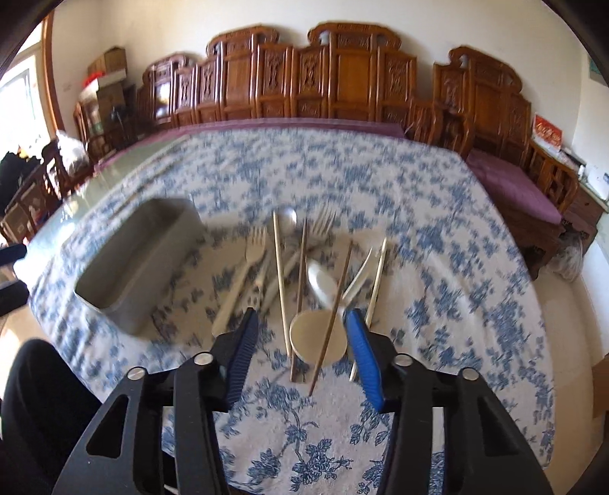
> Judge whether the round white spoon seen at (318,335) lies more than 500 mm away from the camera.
no
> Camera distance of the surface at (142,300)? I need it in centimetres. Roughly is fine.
Depth: 22 cm.
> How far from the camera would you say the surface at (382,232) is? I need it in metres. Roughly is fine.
About 0.33 m from the camera.
